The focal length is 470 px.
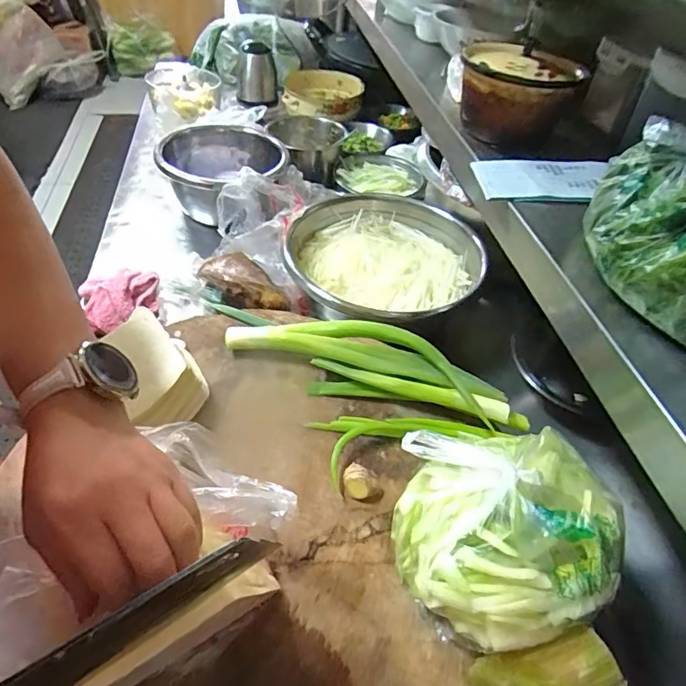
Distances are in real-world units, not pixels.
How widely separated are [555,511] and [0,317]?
14.33 inches

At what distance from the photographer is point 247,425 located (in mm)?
409

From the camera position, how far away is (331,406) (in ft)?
1.44

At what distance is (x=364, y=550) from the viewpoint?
34.7cm

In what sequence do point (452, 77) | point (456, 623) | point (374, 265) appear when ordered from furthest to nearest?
point (452, 77)
point (374, 265)
point (456, 623)

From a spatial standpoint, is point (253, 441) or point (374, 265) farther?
point (374, 265)

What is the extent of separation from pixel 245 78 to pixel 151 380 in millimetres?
948

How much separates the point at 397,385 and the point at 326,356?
0.07 metres

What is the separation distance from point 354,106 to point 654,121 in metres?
0.79

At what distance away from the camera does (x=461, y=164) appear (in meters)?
0.62

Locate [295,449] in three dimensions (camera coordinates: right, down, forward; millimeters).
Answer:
(-41, 91, 399)

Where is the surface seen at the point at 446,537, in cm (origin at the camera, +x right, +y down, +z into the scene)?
(6.6, 12.4, 29.9)

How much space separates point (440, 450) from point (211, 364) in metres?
0.24

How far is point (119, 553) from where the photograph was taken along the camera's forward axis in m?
0.22

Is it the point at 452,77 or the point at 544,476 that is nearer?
the point at 544,476

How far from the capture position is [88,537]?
0.22 metres

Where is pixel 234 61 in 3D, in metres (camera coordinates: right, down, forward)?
(-0.276, -0.713, 1.198)

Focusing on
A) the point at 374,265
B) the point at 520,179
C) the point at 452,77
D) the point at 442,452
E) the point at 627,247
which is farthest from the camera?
the point at 452,77

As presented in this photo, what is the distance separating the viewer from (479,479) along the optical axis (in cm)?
32.1

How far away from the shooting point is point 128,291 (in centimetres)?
59.0

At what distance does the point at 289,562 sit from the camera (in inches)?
13.26

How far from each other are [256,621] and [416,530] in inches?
4.89

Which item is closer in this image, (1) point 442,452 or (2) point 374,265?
(1) point 442,452
